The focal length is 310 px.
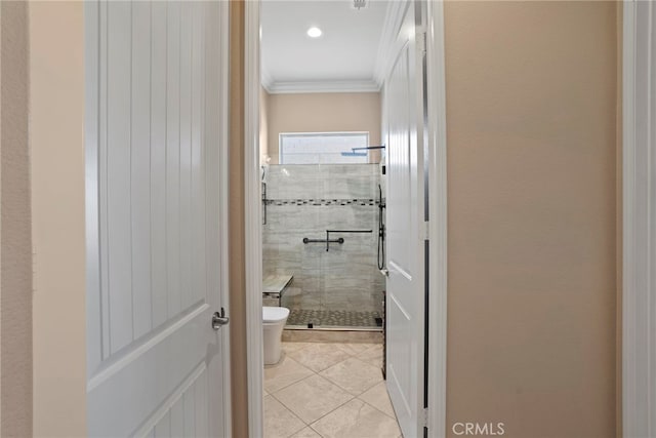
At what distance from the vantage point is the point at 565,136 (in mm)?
1282

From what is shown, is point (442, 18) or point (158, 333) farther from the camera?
point (442, 18)

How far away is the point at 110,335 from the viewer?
0.63m

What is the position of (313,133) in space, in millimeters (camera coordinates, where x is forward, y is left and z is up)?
(3957, 187, 1071)

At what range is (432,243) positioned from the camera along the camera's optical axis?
1293 millimetres

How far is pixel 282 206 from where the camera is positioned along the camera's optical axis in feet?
12.6

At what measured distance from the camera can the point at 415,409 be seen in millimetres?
1406

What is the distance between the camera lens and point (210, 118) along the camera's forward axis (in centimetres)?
113

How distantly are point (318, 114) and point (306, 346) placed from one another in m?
2.67

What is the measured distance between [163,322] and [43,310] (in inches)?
17.6

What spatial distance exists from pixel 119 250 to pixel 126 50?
1.40 feet

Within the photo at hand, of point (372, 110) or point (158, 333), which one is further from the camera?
point (372, 110)

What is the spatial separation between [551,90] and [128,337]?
5.48ft

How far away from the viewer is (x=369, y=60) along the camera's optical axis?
10.6 ft

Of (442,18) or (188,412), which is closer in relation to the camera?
(188,412)

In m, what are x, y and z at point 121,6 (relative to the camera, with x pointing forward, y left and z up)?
(0.66, 0.43, 0.44)

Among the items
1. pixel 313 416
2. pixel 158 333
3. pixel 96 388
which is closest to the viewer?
pixel 96 388

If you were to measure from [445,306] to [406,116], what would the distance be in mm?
955

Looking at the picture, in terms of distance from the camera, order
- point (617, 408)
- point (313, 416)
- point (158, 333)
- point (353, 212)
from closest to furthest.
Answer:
point (158, 333) < point (617, 408) < point (313, 416) < point (353, 212)

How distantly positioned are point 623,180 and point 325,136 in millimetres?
3124

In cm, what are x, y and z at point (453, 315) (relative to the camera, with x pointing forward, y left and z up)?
(129, -51, -40)

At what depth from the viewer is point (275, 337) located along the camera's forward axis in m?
2.60

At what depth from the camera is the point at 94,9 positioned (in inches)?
23.0
